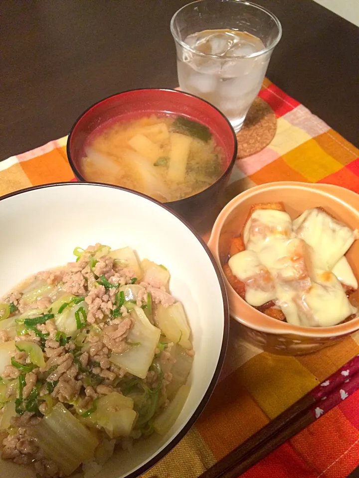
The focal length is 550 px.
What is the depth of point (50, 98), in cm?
52.6
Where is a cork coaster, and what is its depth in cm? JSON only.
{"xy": [257, 129], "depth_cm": 48.7}
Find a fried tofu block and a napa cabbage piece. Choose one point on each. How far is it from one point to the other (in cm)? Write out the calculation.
Fried tofu block: pixel (265, 207), depth ≈ 37.6 cm
Napa cabbage piece: pixel (143, 347), depth ≈ 31.8 cm
Difference in the image plane ≈ 11.6 cm
Depth difference = 37.6 - 31.8 = 5.8 cm
Distance = √(difference in the image plane² + depth difference²) = √(11.6² + 5.8²) = 13.0 cm
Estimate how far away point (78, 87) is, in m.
0.54
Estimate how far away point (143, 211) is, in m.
0.35
